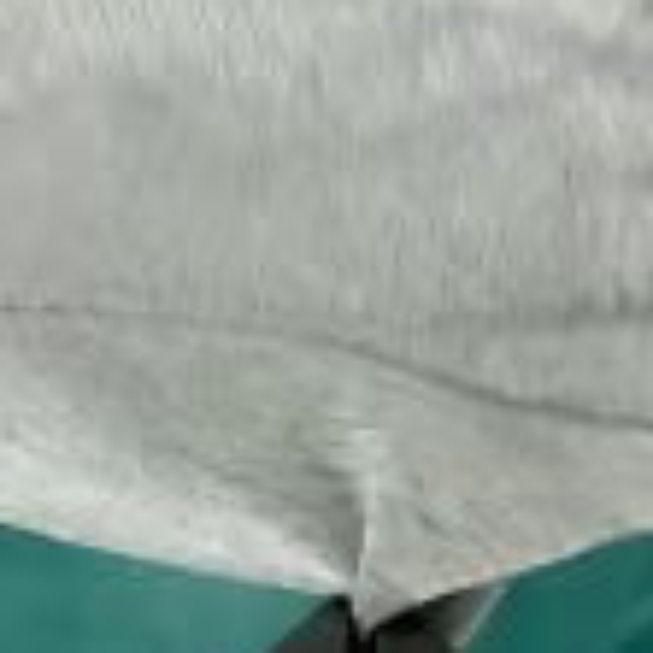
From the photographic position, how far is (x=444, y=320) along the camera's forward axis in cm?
26.7

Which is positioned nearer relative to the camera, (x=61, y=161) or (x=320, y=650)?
(x=320, y=650)

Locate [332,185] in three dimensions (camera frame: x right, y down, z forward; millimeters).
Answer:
(1, -28, 271)

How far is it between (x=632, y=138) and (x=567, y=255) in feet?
0.083

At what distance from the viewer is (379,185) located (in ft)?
0.885

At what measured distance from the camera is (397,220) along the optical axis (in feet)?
0.883

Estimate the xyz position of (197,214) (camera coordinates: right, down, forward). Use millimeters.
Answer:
(-26, -22, 273)

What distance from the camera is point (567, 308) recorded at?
0.265 m

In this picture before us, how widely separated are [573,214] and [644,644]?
11.6 centimetres

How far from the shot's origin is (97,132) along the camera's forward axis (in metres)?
0.275

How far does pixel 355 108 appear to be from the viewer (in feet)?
0.884

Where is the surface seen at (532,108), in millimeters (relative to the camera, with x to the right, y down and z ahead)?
(40, -42, 266)

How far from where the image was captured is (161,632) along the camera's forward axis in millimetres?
354

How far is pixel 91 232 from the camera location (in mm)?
274

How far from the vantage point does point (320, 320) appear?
26.9 cm

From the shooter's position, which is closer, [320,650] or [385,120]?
[320,650]

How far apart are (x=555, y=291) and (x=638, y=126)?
0.035 meters

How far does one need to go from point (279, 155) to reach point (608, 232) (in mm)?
66

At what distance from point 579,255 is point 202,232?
74mm

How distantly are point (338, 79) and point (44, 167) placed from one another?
62 mm
